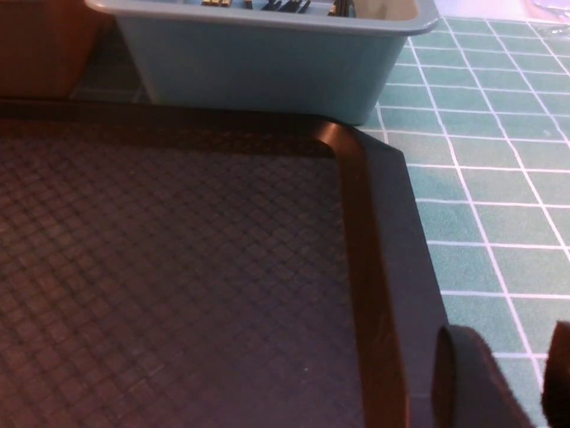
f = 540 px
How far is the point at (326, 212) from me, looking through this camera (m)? Estimated at 0.318 m.
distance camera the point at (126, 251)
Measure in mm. Looks like 292 mm.
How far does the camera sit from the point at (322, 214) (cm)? Somewhere near 31.6 cm.
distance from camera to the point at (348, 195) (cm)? Roughly 32.6 cm from the viewpoint.
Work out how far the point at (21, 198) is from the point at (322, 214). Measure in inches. Around 6.8 in, point to point.
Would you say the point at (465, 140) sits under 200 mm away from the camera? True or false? false
